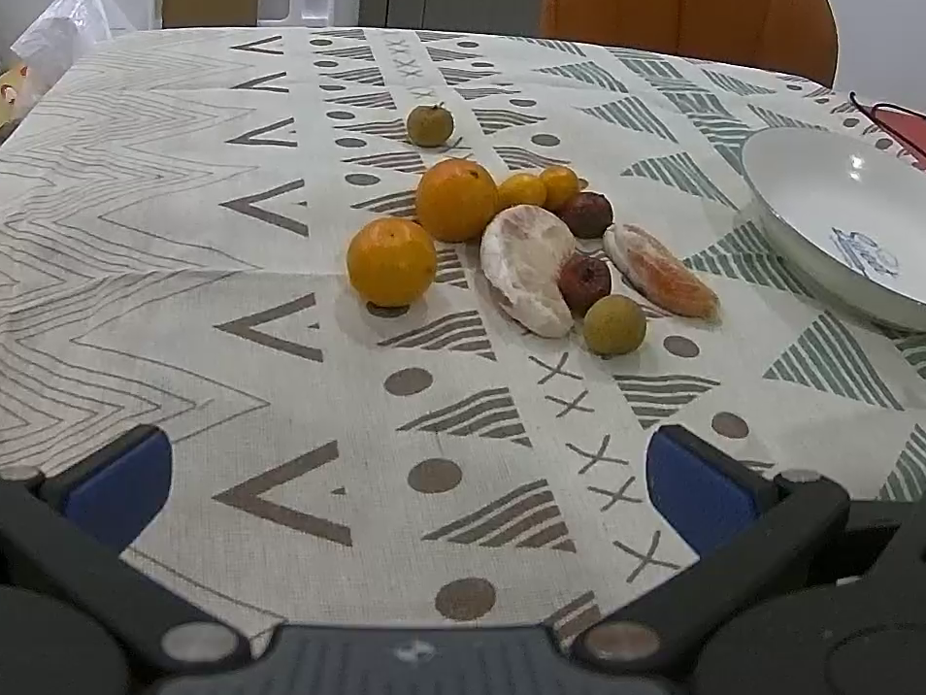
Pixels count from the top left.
From the viewpoint of this photo, the small brownish fruit at (584, 275) is 0.314 m away.
For the small orange fruit at (390, 257), the width is 0.037 m.
Going straight from the small brownish fruit at (584, 275) to the small orange fruit at (390, 257) covers 0.088 m.
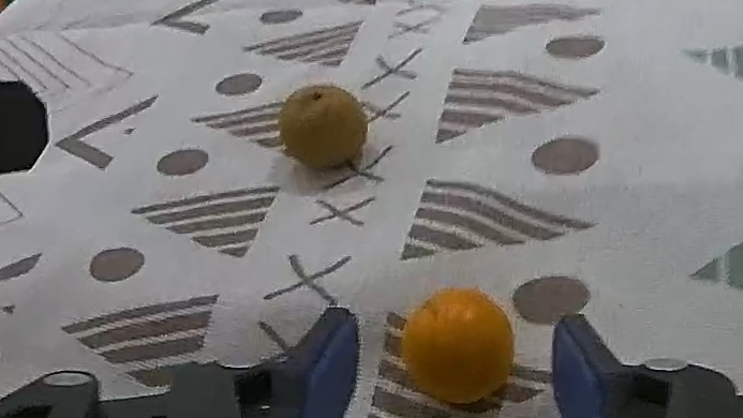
From the viewpoint of this photo, the orange fruit at (457, 345) is 0.166 m away.
For the orange fruit at (457, 345), the width is 0.024 m.
